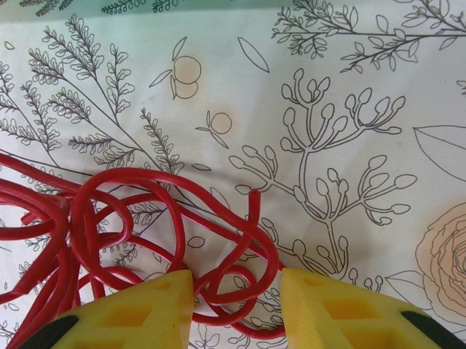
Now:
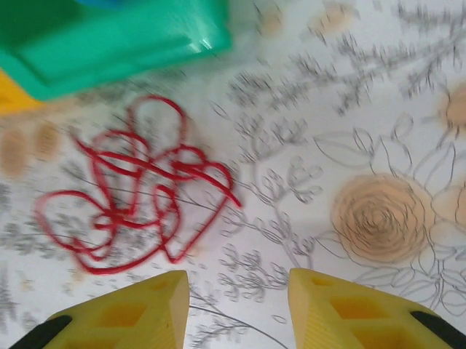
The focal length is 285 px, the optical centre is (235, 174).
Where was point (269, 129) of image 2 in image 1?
[339, 103]
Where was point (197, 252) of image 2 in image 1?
hidden
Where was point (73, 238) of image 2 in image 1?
out of view
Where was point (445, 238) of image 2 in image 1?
out of view
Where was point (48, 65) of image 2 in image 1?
out of view
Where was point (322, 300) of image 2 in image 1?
on the gripper
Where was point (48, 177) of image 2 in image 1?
out of view
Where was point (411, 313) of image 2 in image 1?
on the gripper
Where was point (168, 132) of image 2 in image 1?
[157, 82]
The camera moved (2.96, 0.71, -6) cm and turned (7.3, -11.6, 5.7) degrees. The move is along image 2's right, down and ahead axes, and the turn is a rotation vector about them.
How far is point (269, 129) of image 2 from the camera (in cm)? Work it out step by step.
Match in image 1: (339, 103)
Lens distortion: small
With the camera's turn undone = (339, 103) rotated by (-7.3, 11.6, -5.7) degrees = (400, 122)
Shift in x = 400 - 269 = 131 px
Pixels from centre = 400 - 235 = 165 px
Depth = (focal length · move right - pixels from centre · move ahead) / shift = (285 · 2.96 - 165 · (-6)) / 131 = (843.6 - (-990)) / 131 = 1833.6 / 131 = 14.0 cm
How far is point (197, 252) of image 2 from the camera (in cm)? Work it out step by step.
Match in image 1: hidden, so can't triangulate
Depth ≈ 15.7 cm
